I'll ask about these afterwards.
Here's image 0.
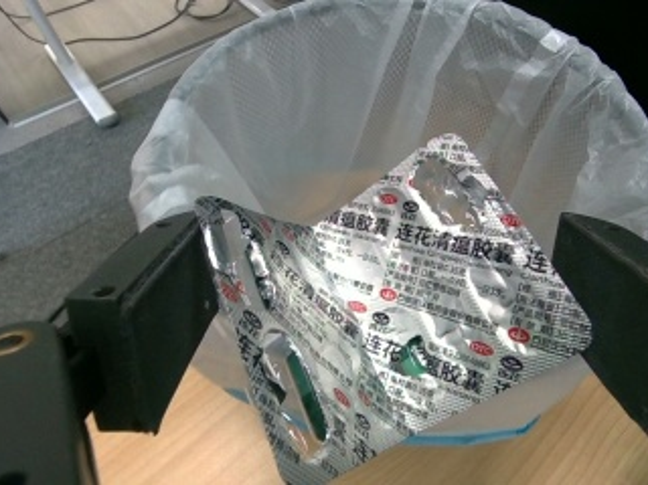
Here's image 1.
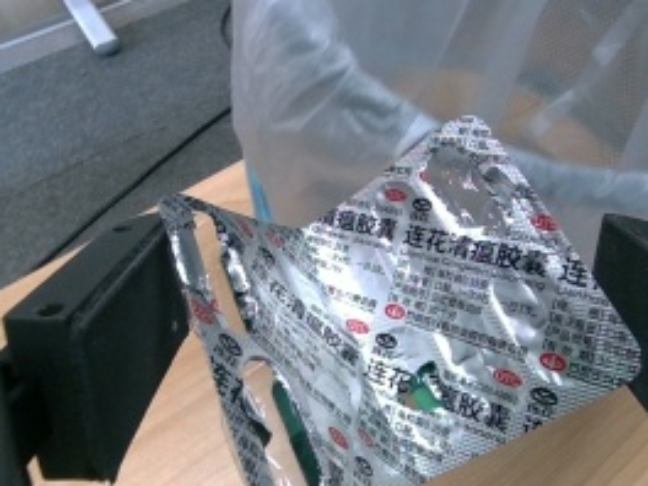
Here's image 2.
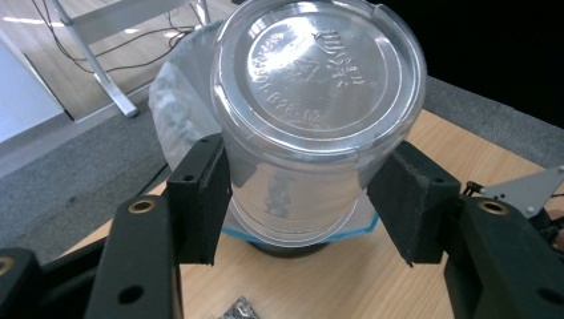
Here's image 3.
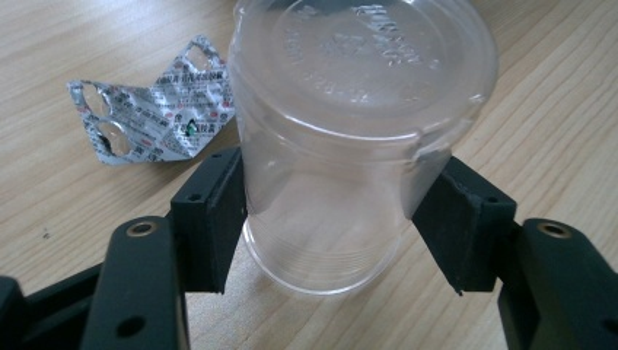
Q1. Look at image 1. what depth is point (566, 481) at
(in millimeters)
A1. 343mm

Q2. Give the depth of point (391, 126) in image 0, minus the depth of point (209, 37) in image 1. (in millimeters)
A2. -1208mm

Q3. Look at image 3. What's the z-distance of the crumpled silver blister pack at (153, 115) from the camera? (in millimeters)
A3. 166mm

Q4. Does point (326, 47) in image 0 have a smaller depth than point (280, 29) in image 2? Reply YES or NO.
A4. NO

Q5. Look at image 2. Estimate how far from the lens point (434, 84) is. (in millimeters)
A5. 1576mm

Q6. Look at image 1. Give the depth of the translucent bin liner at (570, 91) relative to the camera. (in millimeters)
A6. 342mm

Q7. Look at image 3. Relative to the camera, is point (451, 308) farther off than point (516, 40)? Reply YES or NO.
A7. NO

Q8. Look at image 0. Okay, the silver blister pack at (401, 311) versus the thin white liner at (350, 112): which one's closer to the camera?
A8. the silver blister pack

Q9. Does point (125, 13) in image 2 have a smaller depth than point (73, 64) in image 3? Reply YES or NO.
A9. NO

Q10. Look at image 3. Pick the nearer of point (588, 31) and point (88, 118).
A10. point (88, 118)

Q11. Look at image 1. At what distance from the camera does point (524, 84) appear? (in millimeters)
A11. 358mm

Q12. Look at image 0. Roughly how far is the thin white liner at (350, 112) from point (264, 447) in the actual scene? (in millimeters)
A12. 285mm

